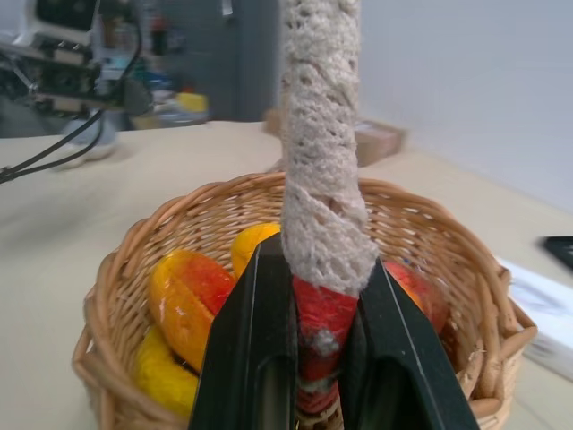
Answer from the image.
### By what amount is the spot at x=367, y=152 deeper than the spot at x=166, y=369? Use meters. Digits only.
0.527

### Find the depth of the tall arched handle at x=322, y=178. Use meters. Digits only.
0.060

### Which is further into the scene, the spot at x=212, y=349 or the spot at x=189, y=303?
spot at x=189, y=303

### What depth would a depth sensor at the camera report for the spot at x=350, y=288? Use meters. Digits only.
0.061

